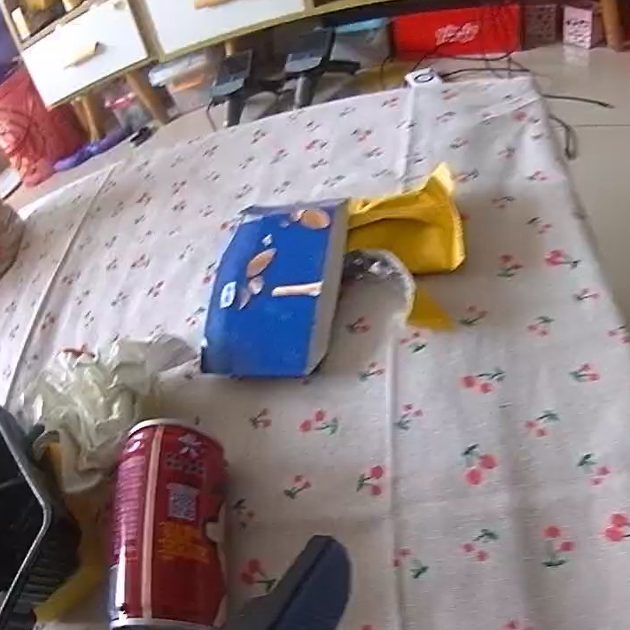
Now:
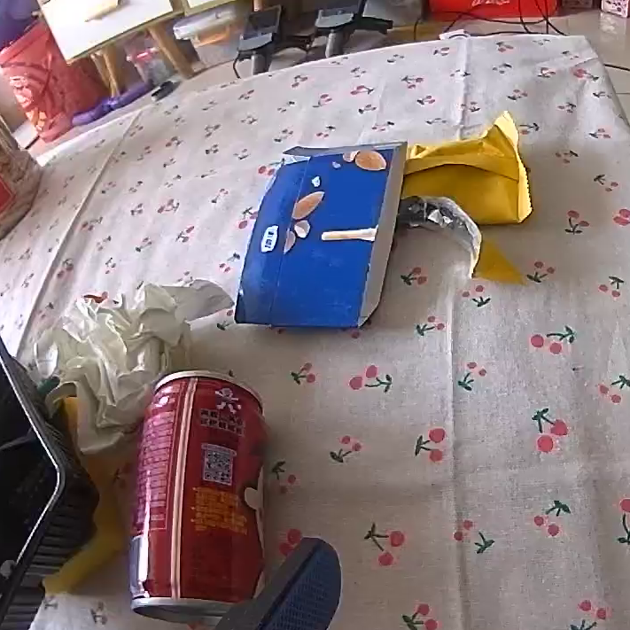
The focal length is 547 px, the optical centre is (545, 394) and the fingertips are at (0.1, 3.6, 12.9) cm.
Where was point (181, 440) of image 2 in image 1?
[149, 481]
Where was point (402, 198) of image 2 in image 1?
[347, 252]
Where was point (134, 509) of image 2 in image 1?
[112, 542]
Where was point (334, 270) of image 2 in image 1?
[284, 324]
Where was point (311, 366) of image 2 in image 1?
[267, 412]
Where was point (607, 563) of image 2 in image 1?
[533, 585]
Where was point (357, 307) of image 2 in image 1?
[305, 357]
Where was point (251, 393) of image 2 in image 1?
[212, 438]
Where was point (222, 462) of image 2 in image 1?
[186, 500]
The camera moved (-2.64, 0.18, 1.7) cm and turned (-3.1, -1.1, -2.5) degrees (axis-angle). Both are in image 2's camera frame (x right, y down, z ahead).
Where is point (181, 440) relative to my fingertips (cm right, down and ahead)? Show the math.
Same point in image 1: (149, 481)
Lens distortion: too large to triangulate
Depth ≈ 15.6 cm
Right of the camera ≈ -12.4 cm
Down from the camera ≈ 1.6 cm
From the fingertips = (right, down, depth) - fingertips = (-12.4, 1.6, 15.6) - (0.1, 3.6, 12.9) = (-12.5, -2.0, 2.7) cm
Would the fingertips close on that exact spot? no
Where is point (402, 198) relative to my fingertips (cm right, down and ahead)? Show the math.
Same point in image 1: (347, 252)
Lens distortion: too large to triangulate
Depth ≈ 24.9 cm
Right of the camera ≈ -7.0 cm
Down from the camera ≈ -9.6 cm
From the fingertips = (right, down, depth) - fingertips = (-7.0, -9.6, 24.9) - (0.1, 3.6, 12.9) = (-7.1, -13.2, 12.0) cm
Would the fingertips close on that exact spot? no
